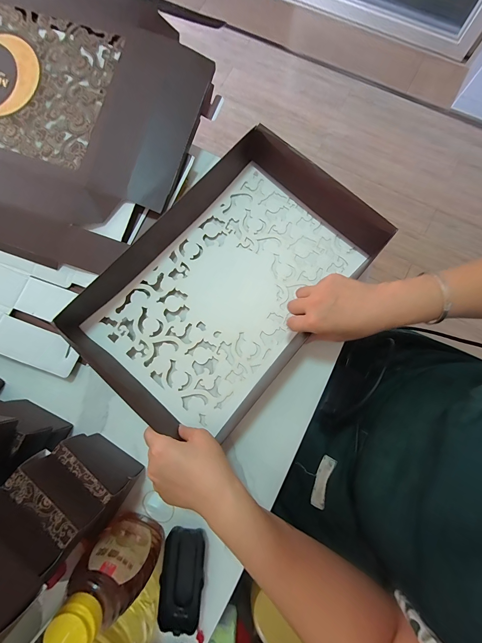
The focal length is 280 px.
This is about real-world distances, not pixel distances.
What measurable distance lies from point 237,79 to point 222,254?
1.426 metres

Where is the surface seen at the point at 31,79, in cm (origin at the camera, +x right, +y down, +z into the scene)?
(-32.7, -37.6, 42.9)

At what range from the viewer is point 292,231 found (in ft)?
1.458

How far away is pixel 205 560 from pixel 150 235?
45.0cm

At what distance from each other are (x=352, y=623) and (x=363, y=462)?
150 mm

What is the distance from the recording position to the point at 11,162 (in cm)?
41.7

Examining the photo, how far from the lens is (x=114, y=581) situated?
27.0 cm

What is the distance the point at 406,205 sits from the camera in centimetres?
122.7

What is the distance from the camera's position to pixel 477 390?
0.261 m

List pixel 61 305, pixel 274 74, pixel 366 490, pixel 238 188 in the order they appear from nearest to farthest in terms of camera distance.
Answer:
pixel 366 490, pixel 61 305, pixel 238 188, pixel 274 74

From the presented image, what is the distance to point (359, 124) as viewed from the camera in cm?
129.3

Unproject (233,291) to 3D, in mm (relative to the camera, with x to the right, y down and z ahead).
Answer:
(-12, -48, 429)

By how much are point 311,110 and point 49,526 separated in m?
1.678

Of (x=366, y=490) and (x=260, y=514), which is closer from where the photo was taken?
(x=260, y=514)

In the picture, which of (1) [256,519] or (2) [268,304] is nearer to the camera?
(1) [256,519]

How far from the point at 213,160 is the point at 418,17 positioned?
5.350 feet

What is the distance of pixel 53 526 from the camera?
0.843 ft

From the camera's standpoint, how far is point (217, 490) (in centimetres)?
28.0

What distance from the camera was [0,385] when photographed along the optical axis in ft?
1.329

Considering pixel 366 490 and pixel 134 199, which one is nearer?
pixel 366 490

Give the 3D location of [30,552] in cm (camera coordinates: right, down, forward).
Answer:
(-17.3, 19.0, 22.6)

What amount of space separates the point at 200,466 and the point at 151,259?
298 millimetres

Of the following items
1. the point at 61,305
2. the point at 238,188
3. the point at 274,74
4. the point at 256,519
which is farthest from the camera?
the point at 274,74
